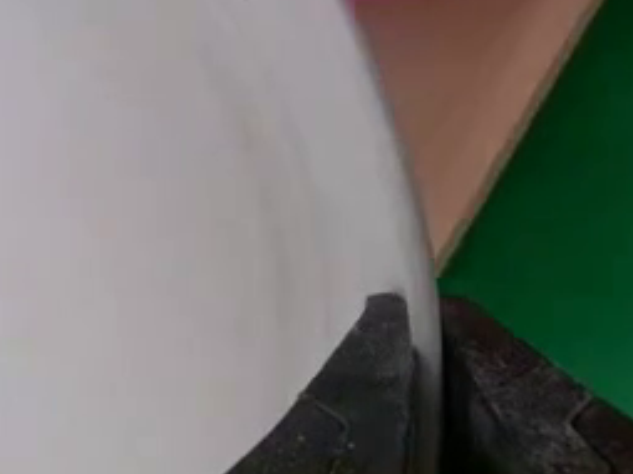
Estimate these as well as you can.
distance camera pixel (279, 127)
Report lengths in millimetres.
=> 122 millimetres.
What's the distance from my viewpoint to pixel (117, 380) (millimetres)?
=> 153 millimetres.
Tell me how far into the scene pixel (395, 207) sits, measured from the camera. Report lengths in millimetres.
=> 95 millimetres.
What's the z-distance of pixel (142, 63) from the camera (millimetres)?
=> 133 millimetres.
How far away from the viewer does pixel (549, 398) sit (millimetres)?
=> 73 millimetres.
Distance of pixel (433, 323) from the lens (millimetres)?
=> 93 millimetres.
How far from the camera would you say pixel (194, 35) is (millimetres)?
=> 126 millimetres.
